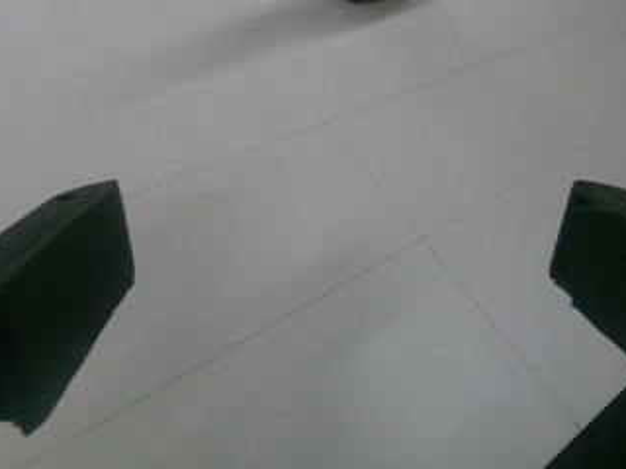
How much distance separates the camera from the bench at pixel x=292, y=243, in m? Depth: 0.211 metres.
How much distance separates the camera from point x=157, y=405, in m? Depth: 0.165 metres.
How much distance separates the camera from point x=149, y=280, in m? Depth: 0.191 metres.
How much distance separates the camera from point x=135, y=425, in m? Depth: 0.160 metres.
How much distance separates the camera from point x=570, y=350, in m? Depth: 0.199 metres.
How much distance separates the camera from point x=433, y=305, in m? Depth: 0.203 metres.
